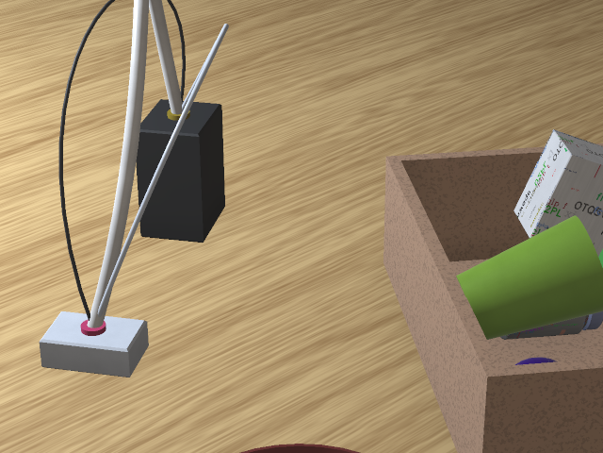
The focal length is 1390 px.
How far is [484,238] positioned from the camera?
1.417 meters

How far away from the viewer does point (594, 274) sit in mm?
1107

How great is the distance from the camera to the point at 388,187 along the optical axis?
4.499ft

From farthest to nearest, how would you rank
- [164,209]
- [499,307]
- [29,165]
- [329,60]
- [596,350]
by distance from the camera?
[329,60], [29,165], [164,209], [596,350], [499,307]

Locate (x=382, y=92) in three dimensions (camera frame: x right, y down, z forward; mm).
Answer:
(108, -179, 1854)

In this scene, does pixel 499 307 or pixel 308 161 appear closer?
pixel 499 307

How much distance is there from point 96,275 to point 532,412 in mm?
537

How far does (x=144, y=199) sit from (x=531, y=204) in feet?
1.155

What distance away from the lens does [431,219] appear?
1399 millimetres

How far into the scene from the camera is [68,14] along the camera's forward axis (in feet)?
7.053

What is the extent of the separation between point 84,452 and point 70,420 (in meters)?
0.049

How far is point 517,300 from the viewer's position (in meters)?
1.117

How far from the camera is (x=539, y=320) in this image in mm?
1128

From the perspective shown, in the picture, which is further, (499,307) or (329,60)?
(329,60)

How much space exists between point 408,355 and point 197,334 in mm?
199

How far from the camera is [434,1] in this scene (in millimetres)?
2200

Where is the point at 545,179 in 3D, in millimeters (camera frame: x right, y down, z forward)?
(221, -42, 1254)
